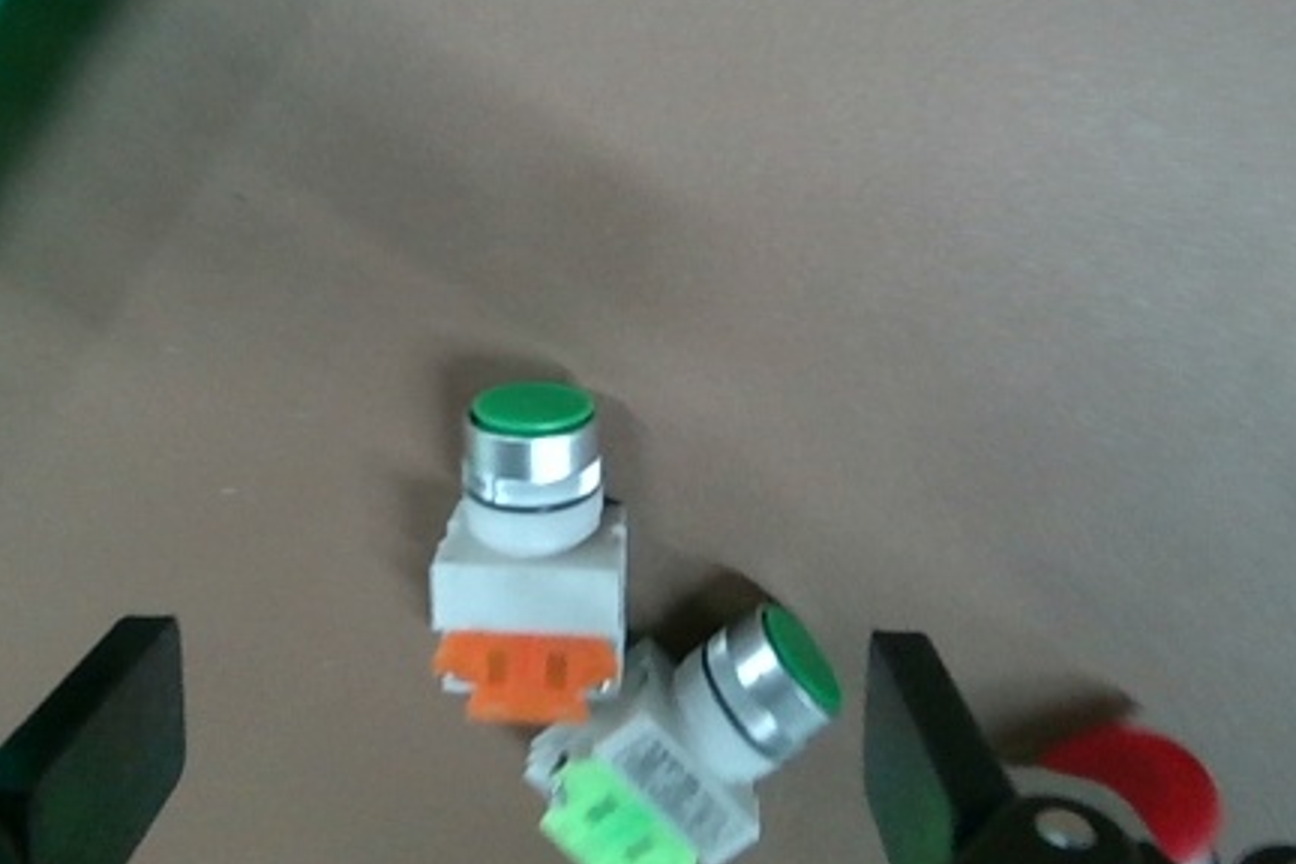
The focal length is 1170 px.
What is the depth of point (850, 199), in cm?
23.2
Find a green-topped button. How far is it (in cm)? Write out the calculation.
Location: (526, 409)
Edges: (472, 409), (592, 409)
Size in the image = 592 − 472 = 120 px
Real size ≈ 2.4 cm
Depth = focal length × real size / size in the image = 1170 × 2.4 / 120 = 23.4 cm
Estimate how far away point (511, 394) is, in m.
0.24
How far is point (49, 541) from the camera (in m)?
0.26
